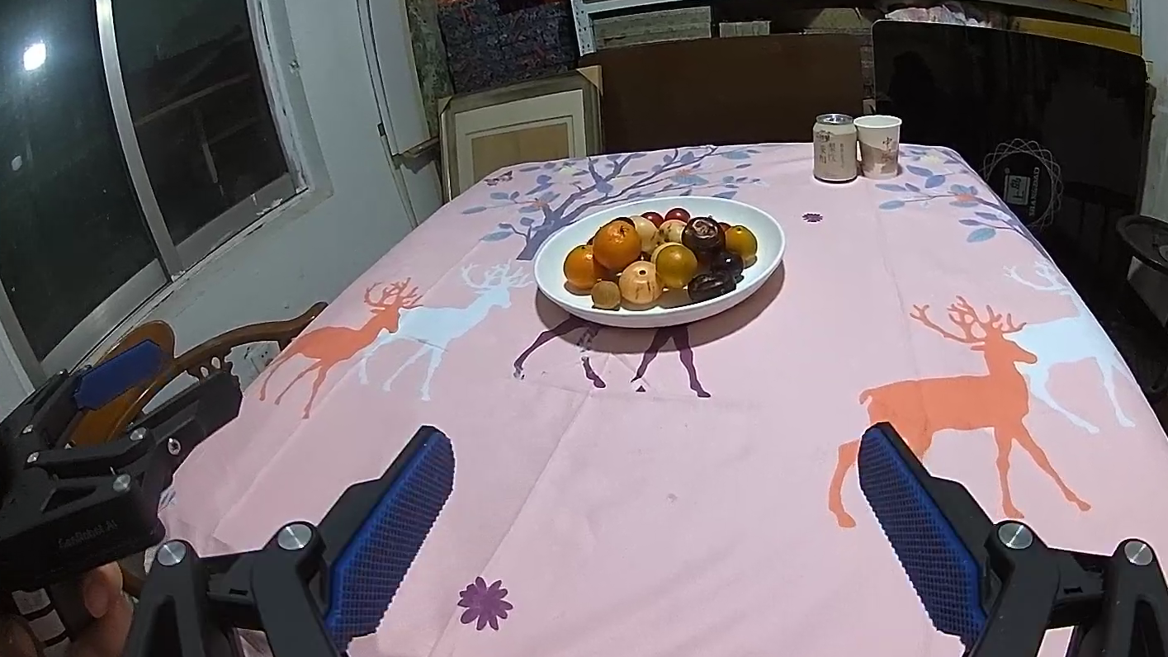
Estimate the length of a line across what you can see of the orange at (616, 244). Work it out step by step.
Actual span: about 4.8 cm
Opposite edges: (595, 261), (636, 230)
Span in pixels = sqrt((636 - 595)^2 + (261 - 230)^2) = 51 px
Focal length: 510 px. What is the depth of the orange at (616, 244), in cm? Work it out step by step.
Depth = focal length * actual span / span in pixels = 510 * 4.8 / 51 = 48.0 cm
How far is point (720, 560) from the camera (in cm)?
25.6
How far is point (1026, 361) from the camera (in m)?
0.331
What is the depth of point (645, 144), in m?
1.612
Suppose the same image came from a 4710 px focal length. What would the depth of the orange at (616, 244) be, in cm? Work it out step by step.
Depth = focal length * actual span / span in pixels = 4710 * 4.8 / 51 = 443.3 cm
